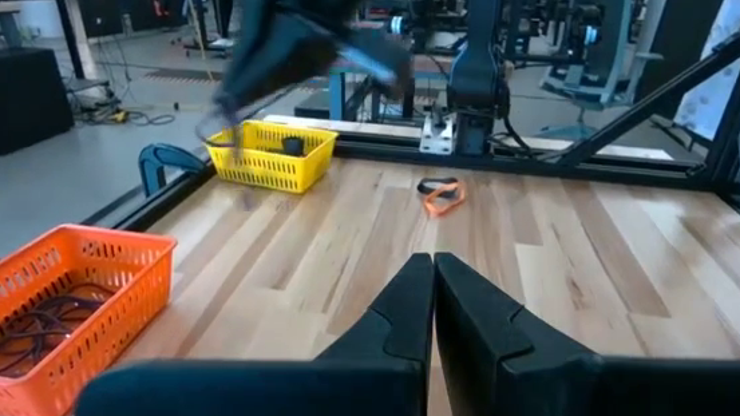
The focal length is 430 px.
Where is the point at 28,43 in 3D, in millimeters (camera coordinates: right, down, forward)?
(-2920, -1415, 3842)

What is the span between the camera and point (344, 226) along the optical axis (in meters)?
0.510

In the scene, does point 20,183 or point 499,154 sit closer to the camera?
point 499,154

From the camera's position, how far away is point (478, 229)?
1.666 ft

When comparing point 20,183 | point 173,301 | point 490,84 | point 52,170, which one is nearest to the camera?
point 173,301

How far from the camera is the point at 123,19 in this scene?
5137 millimetres

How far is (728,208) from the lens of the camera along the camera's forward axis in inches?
22.32

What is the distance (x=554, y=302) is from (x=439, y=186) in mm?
240

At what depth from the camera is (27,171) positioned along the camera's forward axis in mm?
2683

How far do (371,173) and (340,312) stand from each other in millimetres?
300

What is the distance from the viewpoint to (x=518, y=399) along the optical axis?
5.2 centimetres

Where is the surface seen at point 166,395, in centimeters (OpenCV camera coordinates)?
(-1.7, 1.5, 3.7)

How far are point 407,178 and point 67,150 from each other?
3159mm

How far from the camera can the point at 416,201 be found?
568 millimetres

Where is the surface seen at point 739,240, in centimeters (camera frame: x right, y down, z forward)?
(44.7, 3.9, 49.3)

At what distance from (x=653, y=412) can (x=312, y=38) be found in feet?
0.907

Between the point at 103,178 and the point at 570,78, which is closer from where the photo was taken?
the point at 103,178

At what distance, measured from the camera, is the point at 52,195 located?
2432mm

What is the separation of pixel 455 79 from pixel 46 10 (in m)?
4.859

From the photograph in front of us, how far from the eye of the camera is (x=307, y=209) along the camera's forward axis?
21.42 inches

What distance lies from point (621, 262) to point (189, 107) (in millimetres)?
4045

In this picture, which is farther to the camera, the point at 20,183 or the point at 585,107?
the point at 585,107

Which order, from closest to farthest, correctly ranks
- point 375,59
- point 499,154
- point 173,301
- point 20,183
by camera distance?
point 375,59 → point 173,301 → point 499,154 → point 20,183
